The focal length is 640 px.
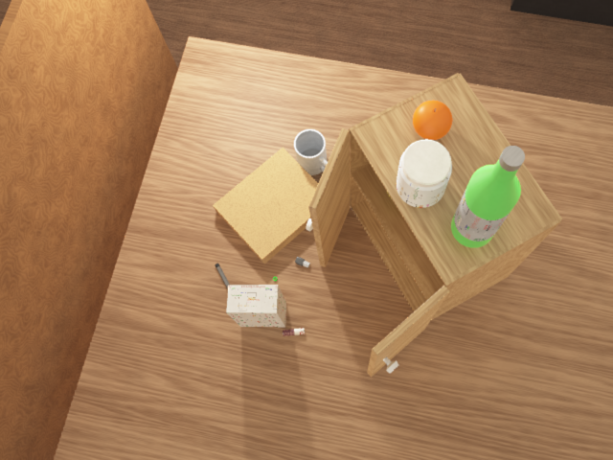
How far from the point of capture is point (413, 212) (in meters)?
1.13

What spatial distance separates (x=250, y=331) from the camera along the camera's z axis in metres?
1.51

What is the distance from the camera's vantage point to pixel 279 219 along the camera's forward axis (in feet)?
5.06

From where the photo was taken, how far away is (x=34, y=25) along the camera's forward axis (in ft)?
4.05

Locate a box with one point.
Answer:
(269,205)

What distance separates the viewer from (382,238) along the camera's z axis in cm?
154.8

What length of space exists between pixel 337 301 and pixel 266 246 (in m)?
0.21

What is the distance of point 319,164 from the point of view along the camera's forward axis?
1567 mm

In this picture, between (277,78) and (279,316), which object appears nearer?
(279,316)

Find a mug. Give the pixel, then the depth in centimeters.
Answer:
[310,148], 163.1 centimeters

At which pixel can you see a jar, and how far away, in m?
(423, 173), 1.034 m

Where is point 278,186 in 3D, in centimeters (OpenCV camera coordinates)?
(-6.8, -10.6, 156.8)

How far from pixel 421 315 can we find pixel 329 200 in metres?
0.31

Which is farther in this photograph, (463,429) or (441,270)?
(463,429)

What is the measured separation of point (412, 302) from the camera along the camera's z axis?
1495 millimetres

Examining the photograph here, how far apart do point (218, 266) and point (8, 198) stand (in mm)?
488

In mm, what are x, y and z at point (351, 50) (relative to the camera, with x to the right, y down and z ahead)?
(180, -710, 2530)

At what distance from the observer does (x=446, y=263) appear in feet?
3.60

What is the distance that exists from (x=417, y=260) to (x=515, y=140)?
20.21 inches

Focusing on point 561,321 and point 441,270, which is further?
point 561,321
